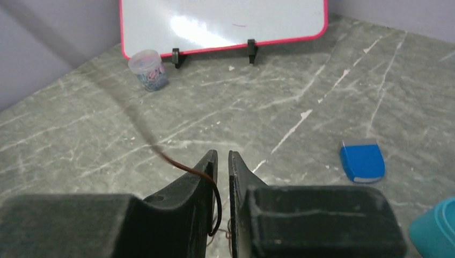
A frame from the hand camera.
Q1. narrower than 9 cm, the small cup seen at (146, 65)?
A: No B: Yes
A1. B

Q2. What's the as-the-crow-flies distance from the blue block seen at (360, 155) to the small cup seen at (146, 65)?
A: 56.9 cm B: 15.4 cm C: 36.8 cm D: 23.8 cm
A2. C

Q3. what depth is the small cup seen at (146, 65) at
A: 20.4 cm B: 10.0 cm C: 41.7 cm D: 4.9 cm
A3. C

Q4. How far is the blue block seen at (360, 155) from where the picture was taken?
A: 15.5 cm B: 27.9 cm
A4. B

